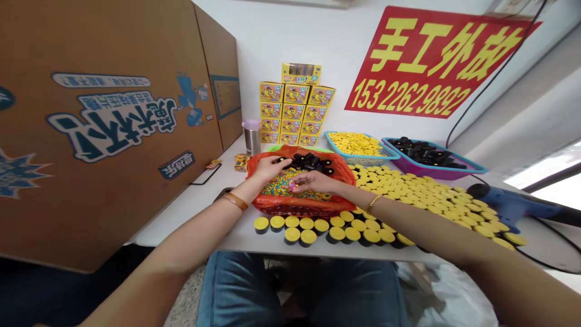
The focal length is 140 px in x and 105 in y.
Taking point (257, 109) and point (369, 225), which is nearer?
point (369, 225)

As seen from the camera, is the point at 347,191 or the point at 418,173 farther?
the point at 418,173

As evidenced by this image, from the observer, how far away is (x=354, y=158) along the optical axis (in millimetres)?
611

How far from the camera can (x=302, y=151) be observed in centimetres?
59.1

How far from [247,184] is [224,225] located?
10.4cm

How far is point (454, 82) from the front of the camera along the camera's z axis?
27.00 inches

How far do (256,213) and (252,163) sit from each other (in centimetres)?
19.4

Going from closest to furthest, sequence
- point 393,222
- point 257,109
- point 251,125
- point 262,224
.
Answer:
point 393,222
point 262,224
point 251,125
point 257,109

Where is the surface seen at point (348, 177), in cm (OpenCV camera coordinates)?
(18.0, 5.1, 41.9)

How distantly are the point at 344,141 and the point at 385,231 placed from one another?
514 mm

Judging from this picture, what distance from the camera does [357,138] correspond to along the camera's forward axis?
0.722 m

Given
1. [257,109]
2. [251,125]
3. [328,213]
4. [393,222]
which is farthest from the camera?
[257,109]

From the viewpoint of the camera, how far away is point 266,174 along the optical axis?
330 millimetres

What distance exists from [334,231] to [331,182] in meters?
0.137

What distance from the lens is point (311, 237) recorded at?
0.292 metres

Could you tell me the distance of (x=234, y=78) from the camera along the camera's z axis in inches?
27.21

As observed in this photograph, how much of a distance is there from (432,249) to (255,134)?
610mm

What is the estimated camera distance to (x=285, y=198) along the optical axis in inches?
12.52

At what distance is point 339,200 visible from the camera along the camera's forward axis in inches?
13.47

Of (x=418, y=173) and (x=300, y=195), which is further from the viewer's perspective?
(x=418, y=173)

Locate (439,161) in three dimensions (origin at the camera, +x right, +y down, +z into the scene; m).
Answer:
(0.697, -0.018, 0.653)

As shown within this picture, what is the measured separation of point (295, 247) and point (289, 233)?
60mm

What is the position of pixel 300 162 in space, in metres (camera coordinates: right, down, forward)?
(0.055, -0.008, 0.551)
